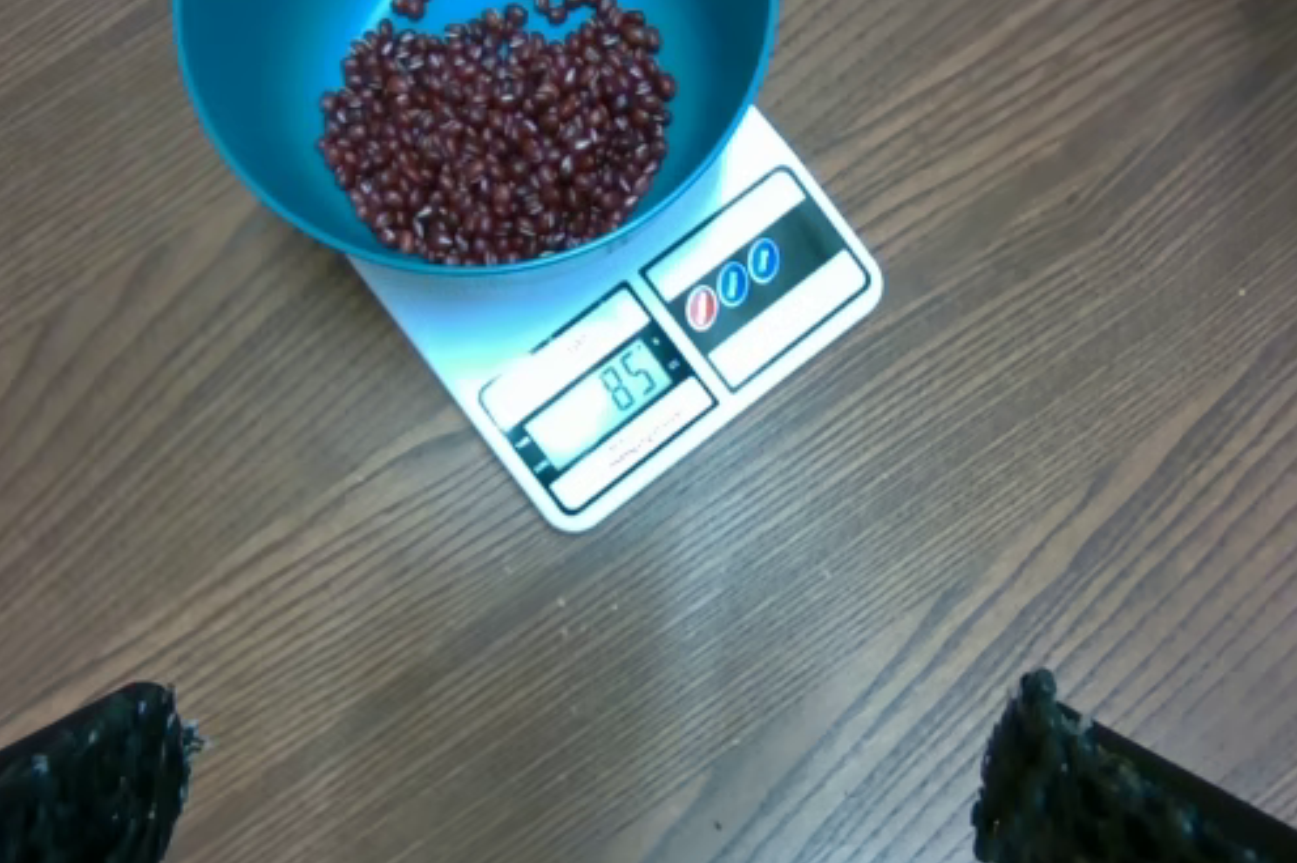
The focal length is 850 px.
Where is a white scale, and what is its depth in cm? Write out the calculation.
Position in the image: (605, 354)
Endpoints: (458, 404), (792, 153)
Size in the image = √((792 - 458)² + (404 - 153)²) = 418 px
Physical size ≈ 15.3 cm
Depth = focal length × physical size / size in the image = 850 × 15.3 / 418 = 31.1 cm
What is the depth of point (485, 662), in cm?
30.8
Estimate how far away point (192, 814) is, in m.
0.302
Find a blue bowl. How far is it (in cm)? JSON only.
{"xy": [268, 14], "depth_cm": 26.6}
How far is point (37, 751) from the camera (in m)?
0.073
